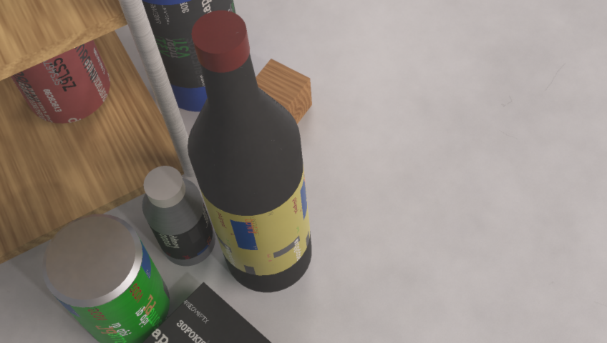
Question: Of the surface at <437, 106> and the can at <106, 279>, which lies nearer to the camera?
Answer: the can at <106, 279>

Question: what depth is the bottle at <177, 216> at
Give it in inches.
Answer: about 24.2 inches

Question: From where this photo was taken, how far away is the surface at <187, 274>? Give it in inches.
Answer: about 26.8 inches

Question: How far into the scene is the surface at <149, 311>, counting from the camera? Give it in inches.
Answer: about 24.4 inches

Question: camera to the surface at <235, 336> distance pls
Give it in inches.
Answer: about 24.5 inches

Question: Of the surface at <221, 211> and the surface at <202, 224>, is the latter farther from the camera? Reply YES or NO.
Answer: YES

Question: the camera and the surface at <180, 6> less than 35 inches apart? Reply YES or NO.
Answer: YES

